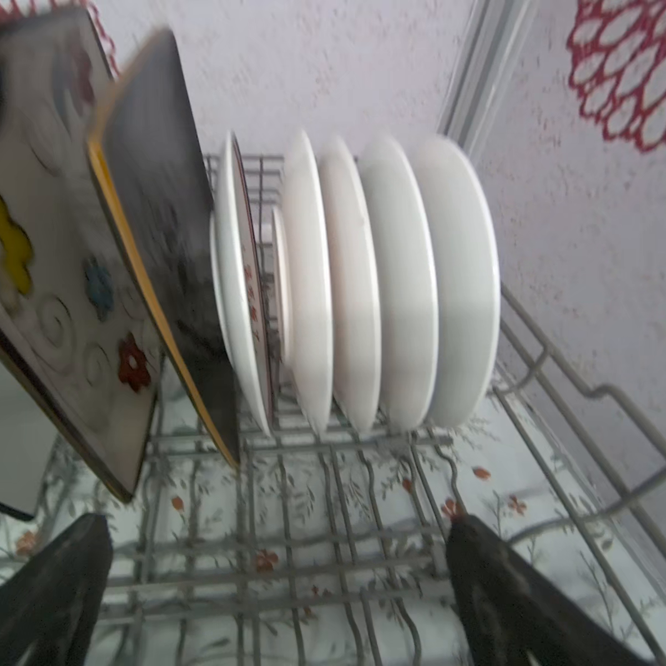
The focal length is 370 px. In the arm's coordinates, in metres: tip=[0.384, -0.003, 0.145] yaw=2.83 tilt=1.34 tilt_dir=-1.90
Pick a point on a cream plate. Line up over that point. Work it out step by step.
Cream plate: at (407, 294)
Where the gripper would land: (265, 662)
Offset right in the image ≈ 0.062 m
Offset up in the image ≈ 0.099 m
Image right, in the arm's axes = (cos(yaw), sin(yaw)) = (cos(2.83), sin(2.83)) = (-0.952, 0.307)
Image up, in the arm's axes = (-sin(yaw), cos(yaw)) = (-0.307, -0.952)
Move = offset right × image right + offset up × image up = 0.062 × (-0.952, 0.307) + 0.099 × (-0.307, -0.952) = (-0.089, -0.075) m
Target = tip + move = (0.384, -0.003) + (-0.089, -0.075) = (0.295, -0.078) m
Length of the move = √((-0.089)² + (-0.075)²) = 0.116 m
Already lined up (within 0.02 m)? 0.116 ≥ 0.02, so no
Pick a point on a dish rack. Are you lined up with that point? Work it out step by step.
Dish rack: at (248, 576)
Where the gripper would land: (265, 662)
Offset right in the image ≈ -0.010 m
Offset up in the image ≈ 0.035 m
Image right, in the arm's axes = (cos(yaw), sin(yaw)) = (cos(2.83), sin(2.83)) = (-0.952, 0.307)
Image up, in the arm's axes = (-sin(yaw), cos(yaw)) = (-0.307, -0.952)
Move = offset right × image right + offset up × image up = -0.010 × (-0.952, 0.307) + 0.035 × (-0.307, -0.952) = (-0.001, -0.036) m
Target = tip + move = (0.384, -0.003) + (-0.001, -0.036) = (0.383, -0.039) m
Length of the move = √((-0.001)² + (-0.036)²) = 0.036 m
Lined up (within 0.02 m)? 0.036 ≥ 0.02, so no
